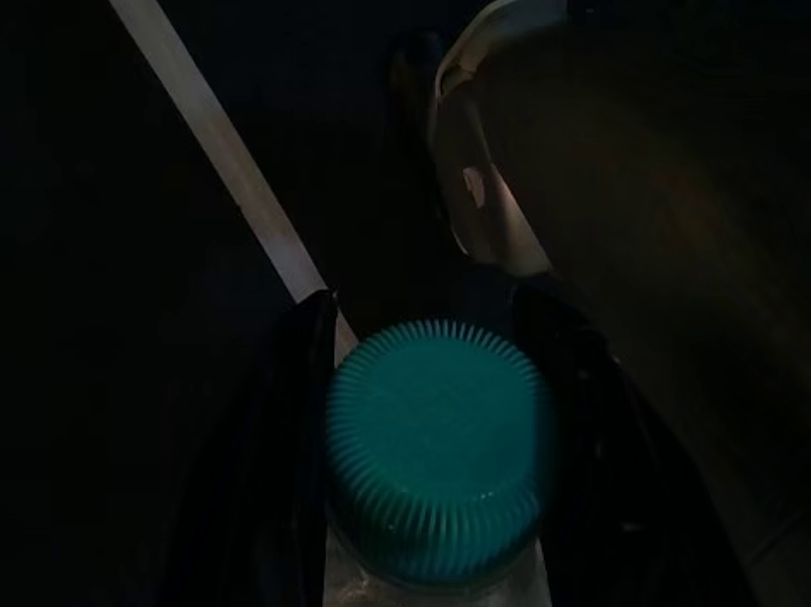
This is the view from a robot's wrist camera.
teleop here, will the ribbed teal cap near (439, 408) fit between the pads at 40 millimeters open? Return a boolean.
true

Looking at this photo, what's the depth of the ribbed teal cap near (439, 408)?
83 millimeters

